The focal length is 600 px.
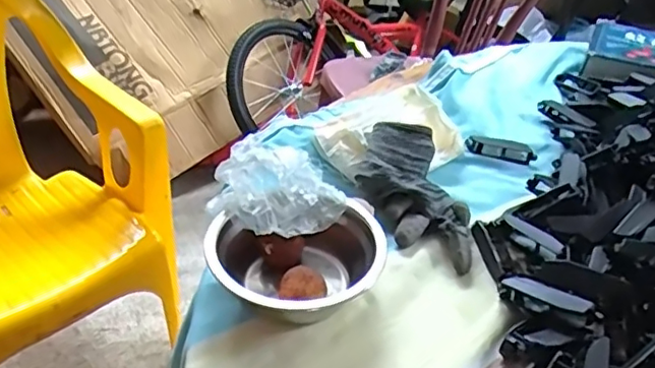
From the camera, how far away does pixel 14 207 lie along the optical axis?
4.166 ft

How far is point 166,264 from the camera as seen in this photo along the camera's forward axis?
3.619 feet

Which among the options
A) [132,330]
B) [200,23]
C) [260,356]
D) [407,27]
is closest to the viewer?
[260,356]

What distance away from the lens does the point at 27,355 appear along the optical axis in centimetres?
139.9

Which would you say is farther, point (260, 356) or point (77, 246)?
point (77, 246)

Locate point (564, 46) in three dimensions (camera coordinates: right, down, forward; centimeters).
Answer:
(36.4, -21.1, 92.5)

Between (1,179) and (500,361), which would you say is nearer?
(500,361)

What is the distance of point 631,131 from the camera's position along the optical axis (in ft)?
2.024

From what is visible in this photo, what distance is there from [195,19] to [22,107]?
2.299ft

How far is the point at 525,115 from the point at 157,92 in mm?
1509

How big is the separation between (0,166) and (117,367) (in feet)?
1.710

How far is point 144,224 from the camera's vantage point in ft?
3.974

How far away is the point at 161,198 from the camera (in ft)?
3.976

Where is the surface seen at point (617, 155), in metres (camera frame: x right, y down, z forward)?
(0.282, -0.028, 0.586)

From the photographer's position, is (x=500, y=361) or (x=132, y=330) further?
(x=132, y=330)

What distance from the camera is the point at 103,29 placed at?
2.074 meters

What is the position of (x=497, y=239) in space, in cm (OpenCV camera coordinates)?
(15.2, 5.0, 54.0)

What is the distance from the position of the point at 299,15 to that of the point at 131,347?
4.525ft

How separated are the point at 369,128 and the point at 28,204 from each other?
93.7cm

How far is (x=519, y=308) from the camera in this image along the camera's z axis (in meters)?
0.474

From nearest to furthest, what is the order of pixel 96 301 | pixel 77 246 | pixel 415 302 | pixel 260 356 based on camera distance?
1. pixel 260 356
2. pixel 415 302
3. pixel 96 301
4. pixel 77 246

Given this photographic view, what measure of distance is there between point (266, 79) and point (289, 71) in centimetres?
9.3

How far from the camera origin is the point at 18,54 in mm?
1798
